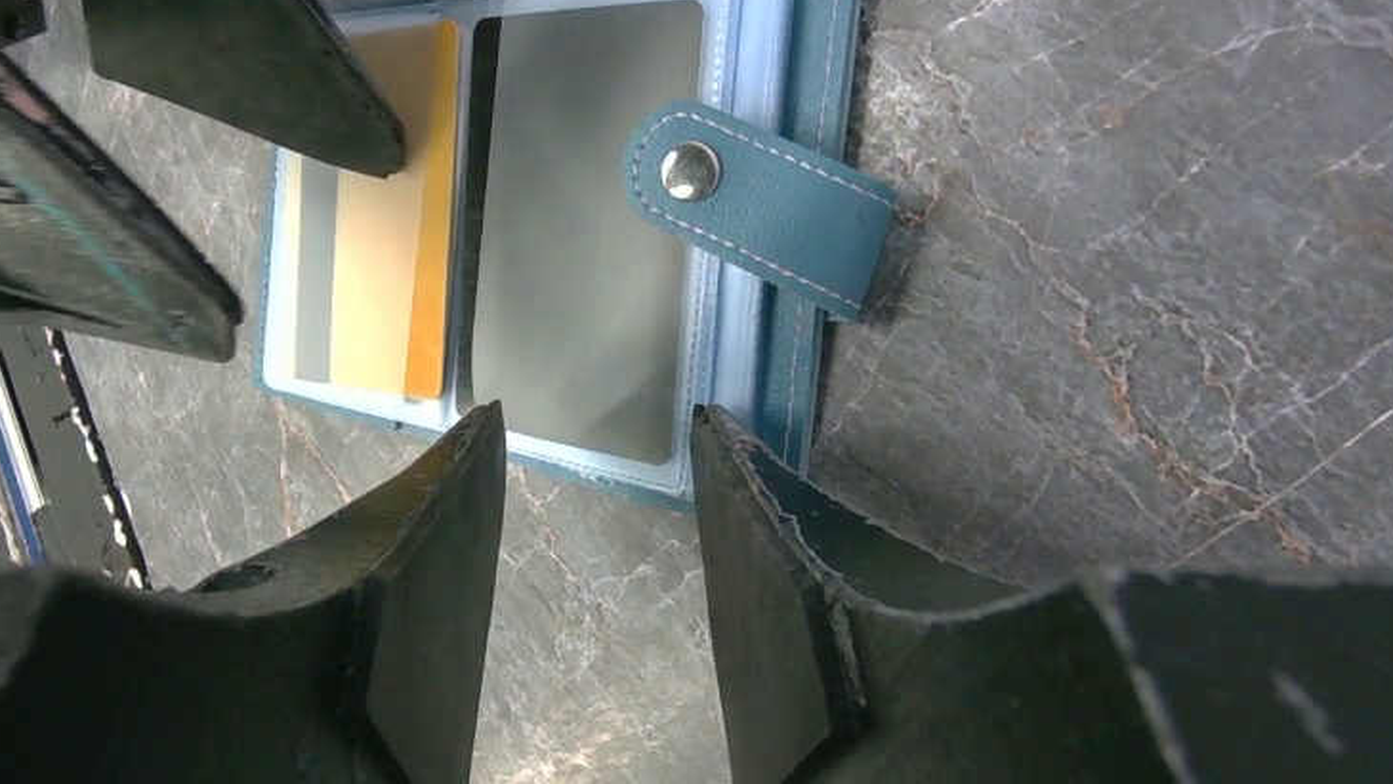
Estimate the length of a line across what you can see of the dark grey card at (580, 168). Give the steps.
Real size ≈ 8.4 cm
Opposite edges: (562, 441), (592, 9)
Size in pixels = sqrt((592 - 562)^2 + (441 - 9)^2) = 433 px
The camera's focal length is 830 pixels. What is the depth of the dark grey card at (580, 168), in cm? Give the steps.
Depth = focal length * real size / size in pixels = 830 * 8.4 / 433 = 16.1 cm
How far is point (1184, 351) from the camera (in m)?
0.118
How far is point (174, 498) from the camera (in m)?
0.266
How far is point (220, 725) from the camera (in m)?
0.045
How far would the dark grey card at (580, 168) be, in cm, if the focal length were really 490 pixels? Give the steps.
Depth = focal length * real size / size in pixels = 490 * 8.4 / 433 = 9.5 cm
